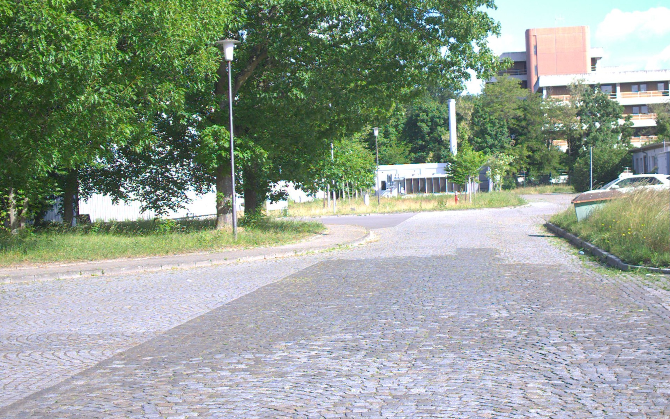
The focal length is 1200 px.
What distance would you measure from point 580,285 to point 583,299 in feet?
7.79

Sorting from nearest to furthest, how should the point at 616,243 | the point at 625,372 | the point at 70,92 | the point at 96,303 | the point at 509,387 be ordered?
the point at 509,387 < the point at 625,372 < the point at 96,303 < the point at 70,92 < the point at 616,243

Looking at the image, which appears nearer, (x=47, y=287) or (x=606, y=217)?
(x=47, y=287)

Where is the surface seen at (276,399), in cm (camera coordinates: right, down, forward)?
(-39, 136, 839)

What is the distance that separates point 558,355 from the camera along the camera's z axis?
34.2 feet

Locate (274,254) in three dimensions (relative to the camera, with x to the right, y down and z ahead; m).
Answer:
(-1.38, 1.14, 28.18)

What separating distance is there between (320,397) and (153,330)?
201 inches

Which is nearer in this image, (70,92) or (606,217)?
(70,92)

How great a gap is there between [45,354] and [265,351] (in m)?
2.15

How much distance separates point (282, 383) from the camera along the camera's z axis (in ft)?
30.2

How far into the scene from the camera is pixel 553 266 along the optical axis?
2194 centimetres

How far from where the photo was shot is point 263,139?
123ft

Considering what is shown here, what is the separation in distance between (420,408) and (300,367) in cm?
239

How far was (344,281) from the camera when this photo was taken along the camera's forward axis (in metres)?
19.2

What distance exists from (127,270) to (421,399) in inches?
662

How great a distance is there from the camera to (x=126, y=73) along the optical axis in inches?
952

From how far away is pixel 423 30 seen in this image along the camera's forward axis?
3996 centimetres

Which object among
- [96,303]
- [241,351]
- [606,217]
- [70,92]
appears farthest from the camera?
[606,217]

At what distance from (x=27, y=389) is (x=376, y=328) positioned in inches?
175

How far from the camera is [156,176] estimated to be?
38.3 metres

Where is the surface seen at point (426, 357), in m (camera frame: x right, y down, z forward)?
(0.82, 1.32, 10.45)

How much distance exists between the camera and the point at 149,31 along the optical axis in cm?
2599

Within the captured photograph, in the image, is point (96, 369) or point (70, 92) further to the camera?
point (70, 92)
